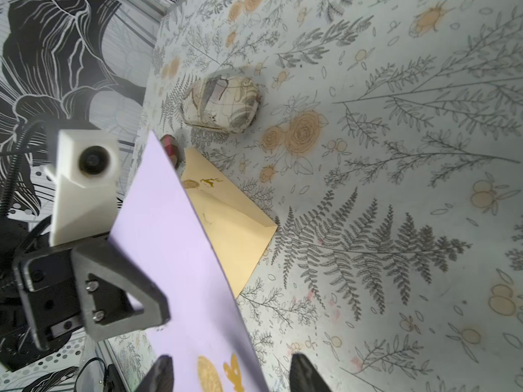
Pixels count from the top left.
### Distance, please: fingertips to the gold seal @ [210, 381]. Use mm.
48

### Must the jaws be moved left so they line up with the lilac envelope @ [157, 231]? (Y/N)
Y

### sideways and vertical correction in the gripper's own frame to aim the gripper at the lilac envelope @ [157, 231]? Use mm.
left by 41 / up by 22

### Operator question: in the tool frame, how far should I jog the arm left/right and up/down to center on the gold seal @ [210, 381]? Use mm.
left by 12 / down by 41

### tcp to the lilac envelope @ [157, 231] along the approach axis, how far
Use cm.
6.0

